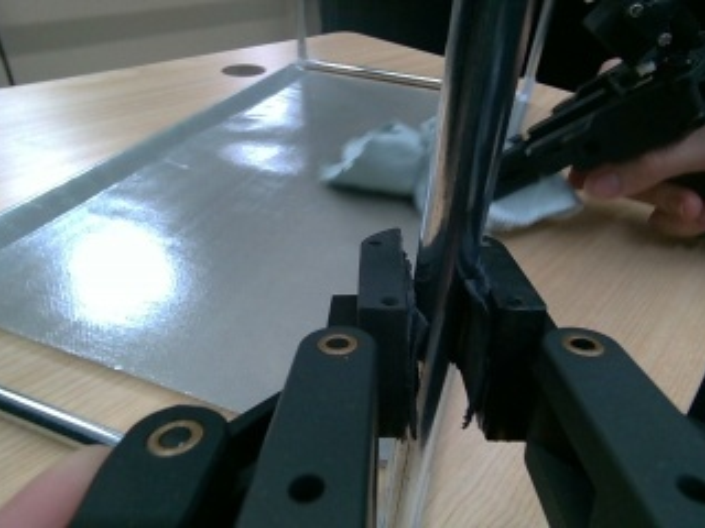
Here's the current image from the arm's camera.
Q: Could you estimate how far the point at x=505, y=295 is from the camera? (in centimetres) Round it.
A: About 8 cm.
Q: Could you estimate how far the point at x=631, y=130 is from the camera? (in centimetres) Round it.
A: About 23 cm.
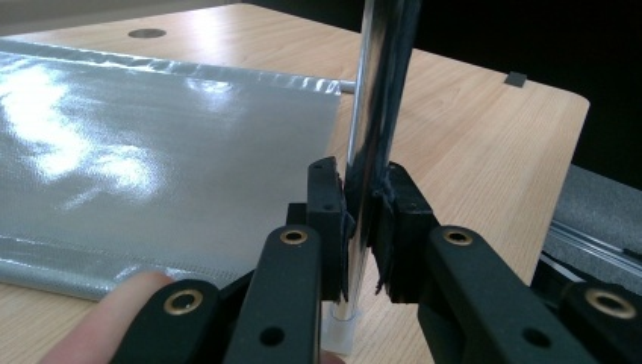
Q: Could you estimate how far the point at x=477, y=235 is from the camera? (in centimetres) Round it.
A: About 7 cm.
Q: Could you estimate how far the point at x=129, y=96 is from the camera? (in centimetres) Round it.
A: About 30 cm.
